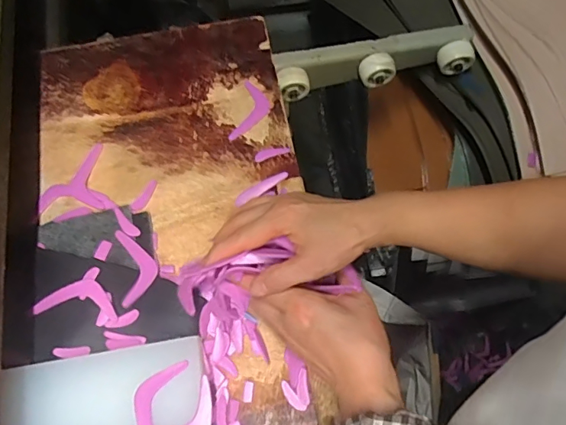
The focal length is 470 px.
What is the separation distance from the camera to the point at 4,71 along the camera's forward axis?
16.83 inches

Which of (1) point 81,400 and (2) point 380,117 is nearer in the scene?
(1) point 81,400

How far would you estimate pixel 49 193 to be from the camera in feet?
1.587

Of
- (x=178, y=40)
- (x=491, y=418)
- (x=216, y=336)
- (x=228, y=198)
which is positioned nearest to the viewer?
(x=491, y=418)

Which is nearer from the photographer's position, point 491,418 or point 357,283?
point 491,418

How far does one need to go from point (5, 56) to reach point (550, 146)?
58.2 cm

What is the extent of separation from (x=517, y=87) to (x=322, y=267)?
372 mm

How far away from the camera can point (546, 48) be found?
1.870 ft

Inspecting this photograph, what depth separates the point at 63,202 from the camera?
1.563 feet

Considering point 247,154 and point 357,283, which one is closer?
point 357,283

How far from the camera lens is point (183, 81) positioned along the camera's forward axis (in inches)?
20.93

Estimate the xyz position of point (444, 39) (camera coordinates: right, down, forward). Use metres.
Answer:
(0.201, -0.214, 0.586)

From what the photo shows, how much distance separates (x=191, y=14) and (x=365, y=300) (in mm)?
1510

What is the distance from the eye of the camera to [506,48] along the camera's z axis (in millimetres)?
581

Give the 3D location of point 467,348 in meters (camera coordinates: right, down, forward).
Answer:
(0.486, 0.357, 1.243)

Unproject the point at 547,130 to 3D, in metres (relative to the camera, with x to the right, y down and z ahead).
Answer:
(0.309, -0.096, 0.552)

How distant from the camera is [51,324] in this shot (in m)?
0.419

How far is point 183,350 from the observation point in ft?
1.284

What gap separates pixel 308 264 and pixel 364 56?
33.3 cm

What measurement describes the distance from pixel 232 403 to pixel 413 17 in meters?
0.606

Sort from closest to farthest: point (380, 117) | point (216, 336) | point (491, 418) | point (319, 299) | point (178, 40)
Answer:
1. point (491, 418)
2. point (319, 299)
3. point (216, 336)
4. point (178, 40)
5. point (380, 117)

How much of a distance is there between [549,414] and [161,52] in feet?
1.651

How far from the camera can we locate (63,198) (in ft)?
1.568
